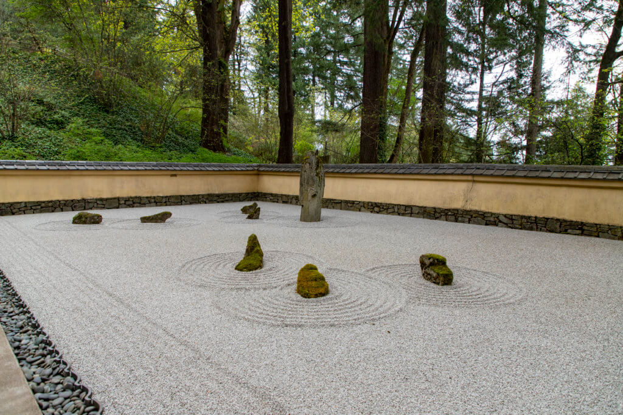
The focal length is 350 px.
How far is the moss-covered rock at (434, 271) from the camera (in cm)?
322.1
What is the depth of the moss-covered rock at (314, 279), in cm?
284.8
